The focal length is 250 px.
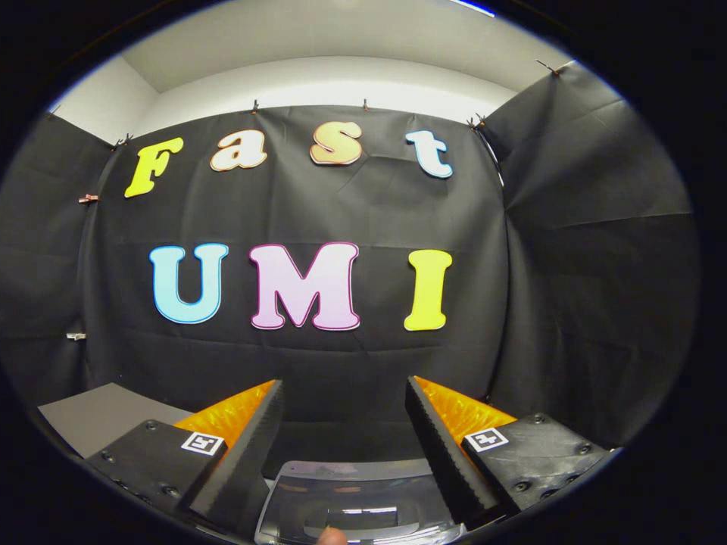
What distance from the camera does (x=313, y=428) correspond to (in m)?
0.698

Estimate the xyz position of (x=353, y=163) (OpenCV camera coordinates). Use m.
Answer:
(-0.029, -0.436, 0.784)

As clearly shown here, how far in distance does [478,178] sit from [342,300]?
738 mm

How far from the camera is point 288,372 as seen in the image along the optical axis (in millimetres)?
714

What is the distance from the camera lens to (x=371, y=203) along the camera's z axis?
0.781m

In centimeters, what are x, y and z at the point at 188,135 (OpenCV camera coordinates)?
(-73.1, -69.9, 69.8)

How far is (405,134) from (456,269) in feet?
2.026

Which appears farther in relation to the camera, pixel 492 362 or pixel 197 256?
pixel 492 362

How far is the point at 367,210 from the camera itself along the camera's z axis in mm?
778

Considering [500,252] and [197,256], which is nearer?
[197,256]

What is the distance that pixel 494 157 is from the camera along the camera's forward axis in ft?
2.739

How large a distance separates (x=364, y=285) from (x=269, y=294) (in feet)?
0.977

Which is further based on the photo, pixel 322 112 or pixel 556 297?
pixel 322 112

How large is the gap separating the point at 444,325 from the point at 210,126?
1.290 meters

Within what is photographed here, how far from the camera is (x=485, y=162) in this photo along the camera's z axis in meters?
0.844

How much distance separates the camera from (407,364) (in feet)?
2.498

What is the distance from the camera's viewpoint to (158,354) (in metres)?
0.643
